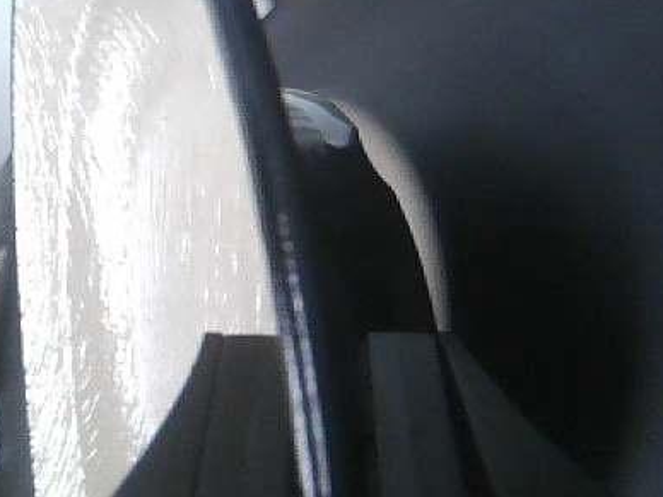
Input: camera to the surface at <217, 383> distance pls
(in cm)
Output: approx. 10 centimeters
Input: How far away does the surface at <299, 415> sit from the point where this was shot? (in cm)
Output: approx. 9 centimeters
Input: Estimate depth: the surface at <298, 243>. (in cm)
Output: approx. 10 centimeters
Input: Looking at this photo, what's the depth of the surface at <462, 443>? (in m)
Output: approx. 0.09 meters
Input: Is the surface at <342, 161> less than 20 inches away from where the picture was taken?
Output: yes
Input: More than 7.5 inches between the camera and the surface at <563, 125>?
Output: yes
